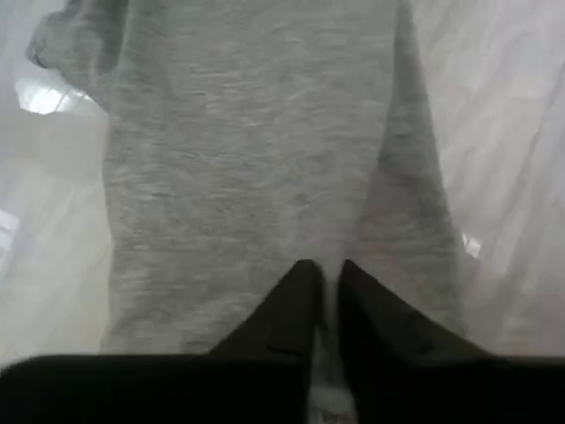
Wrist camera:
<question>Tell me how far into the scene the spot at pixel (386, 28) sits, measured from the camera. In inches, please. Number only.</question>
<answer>5.0</answer>
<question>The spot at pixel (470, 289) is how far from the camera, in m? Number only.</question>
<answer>0.116</answer>
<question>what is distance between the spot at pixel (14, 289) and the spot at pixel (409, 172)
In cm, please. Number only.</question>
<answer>15.0</answer>
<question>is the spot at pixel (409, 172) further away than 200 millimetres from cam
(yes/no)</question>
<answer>No</answer>
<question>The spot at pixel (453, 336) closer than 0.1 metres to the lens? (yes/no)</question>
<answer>Yes</answer>
